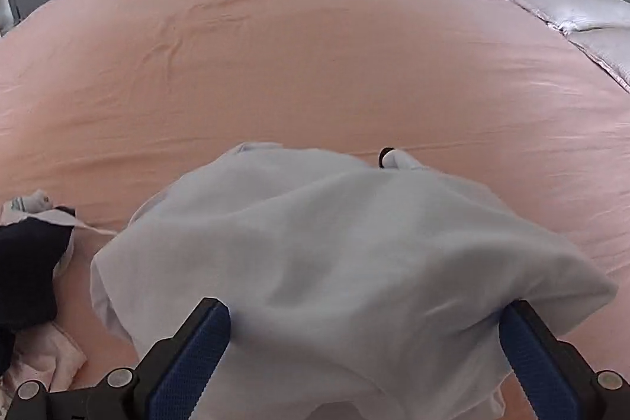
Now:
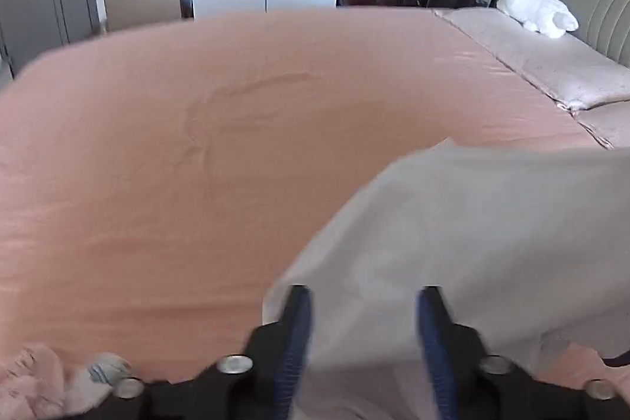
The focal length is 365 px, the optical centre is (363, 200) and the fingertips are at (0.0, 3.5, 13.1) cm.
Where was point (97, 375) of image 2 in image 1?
[17, 204]
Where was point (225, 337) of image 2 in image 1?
[145, 181]
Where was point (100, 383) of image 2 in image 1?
[18, 211]
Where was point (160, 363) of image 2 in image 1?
[83, 206]
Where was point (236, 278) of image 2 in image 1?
[172, 135]
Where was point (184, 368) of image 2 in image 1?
[102, 208]
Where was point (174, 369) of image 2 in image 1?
[93, 210]
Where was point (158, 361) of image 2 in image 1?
[82, 204]
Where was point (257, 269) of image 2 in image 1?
[194, 128]
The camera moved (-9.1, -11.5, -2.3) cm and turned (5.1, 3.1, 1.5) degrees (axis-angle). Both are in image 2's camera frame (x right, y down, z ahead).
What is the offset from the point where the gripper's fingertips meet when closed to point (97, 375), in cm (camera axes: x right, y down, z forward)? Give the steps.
In image 1: (17, 204)
Lens distortion: too large to triangulate
Depth ≈ 21.6 cm
Right of the camera ≈ -22.0 cm
Down from the camera ≈ 14.5 cm
Offset = (right, down, depth) − fingertips = (-22.0, 14.5, 21.6) − (0.0, 3.5, 13.1) = (-22.0, 11.0, 8.5) cm
Between the fingers? no
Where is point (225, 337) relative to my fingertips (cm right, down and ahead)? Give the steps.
In image 1: (145, 181)
Lens distortion: too large to triangulate
Depth ≈ 31.0 cm
Right of the camera ≈ -13.0 cm
Down from the camera ≈ 12.9 cm
Offset = (right, down, depth) − fingertips = (-13.0, 12.9, 31.0) − (0.0, 3.5, 13.1) = (-13.0, 9.4, 17.9) cm
Between the fingers? no
